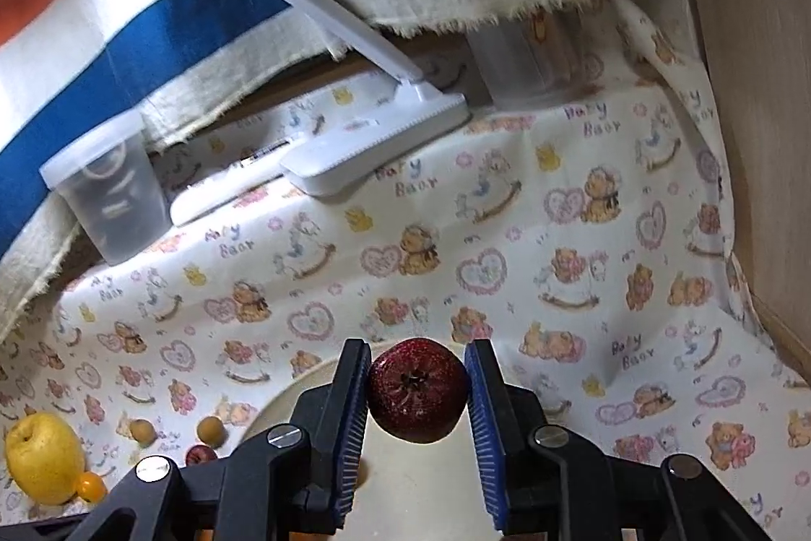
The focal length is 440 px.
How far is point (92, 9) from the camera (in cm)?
26.1
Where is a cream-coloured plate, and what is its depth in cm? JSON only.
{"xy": [419, 524], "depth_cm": 20.3}
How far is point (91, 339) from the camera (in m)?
0.32
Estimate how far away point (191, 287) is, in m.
0.31
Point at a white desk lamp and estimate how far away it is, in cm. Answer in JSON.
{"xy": [335, 159], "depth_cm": 27.1}
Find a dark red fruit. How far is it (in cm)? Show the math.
Location: (419, 387)
Edges: (371, 367), (462, 412)
Size in the image = √((462 − 371)² + (412 − 367)²) = 102 px
Physical size ≈ 2.7 cm
Depth = focal length × physical size ÷ size in the image = 440 × 2.7 ÷ 102 = 11.6 cm
